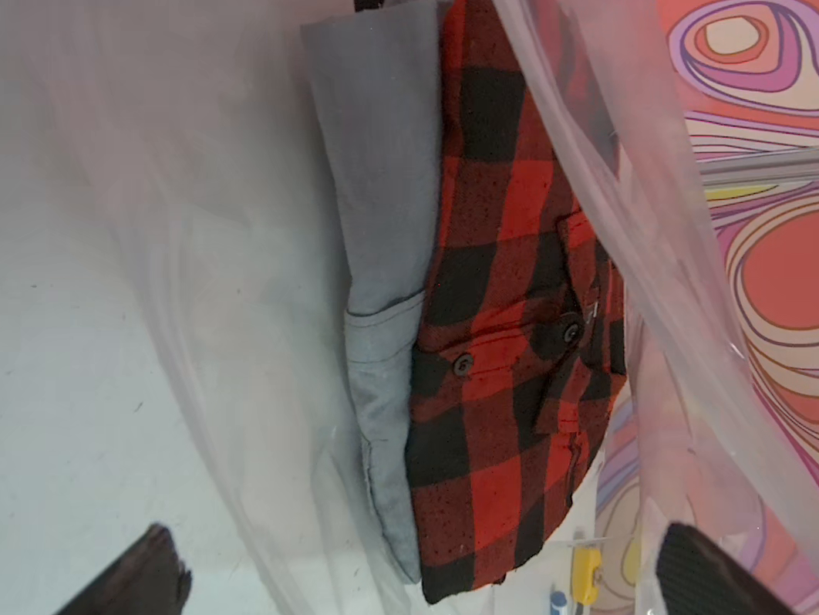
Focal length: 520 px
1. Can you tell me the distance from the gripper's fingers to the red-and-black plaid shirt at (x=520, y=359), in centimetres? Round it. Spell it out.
Twenty-three centimetres
